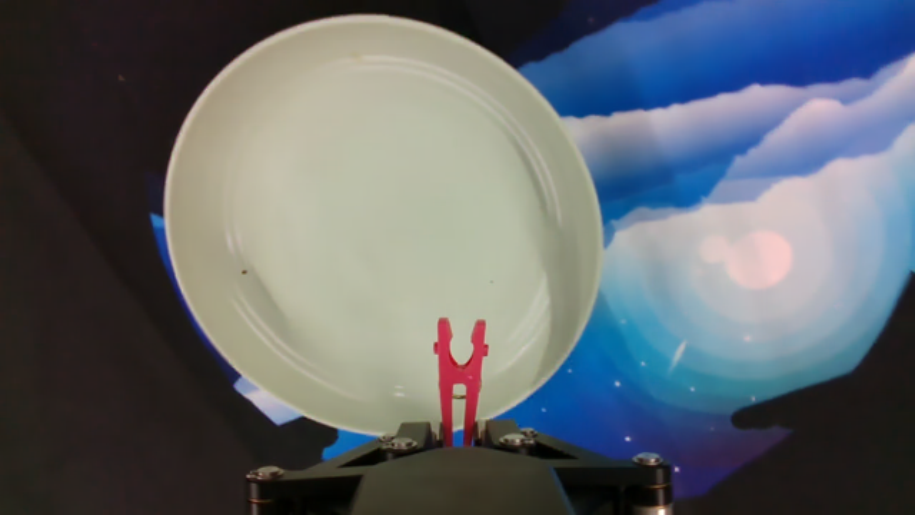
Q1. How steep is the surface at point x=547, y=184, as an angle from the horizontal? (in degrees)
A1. 44 deg

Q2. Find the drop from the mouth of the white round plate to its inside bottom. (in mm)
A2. 26mm

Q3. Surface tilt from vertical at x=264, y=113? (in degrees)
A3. 56 deg

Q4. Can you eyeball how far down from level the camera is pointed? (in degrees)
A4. 67 deg

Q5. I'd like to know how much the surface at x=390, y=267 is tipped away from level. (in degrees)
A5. 1 deg

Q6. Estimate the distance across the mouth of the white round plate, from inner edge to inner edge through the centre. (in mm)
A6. 191mm

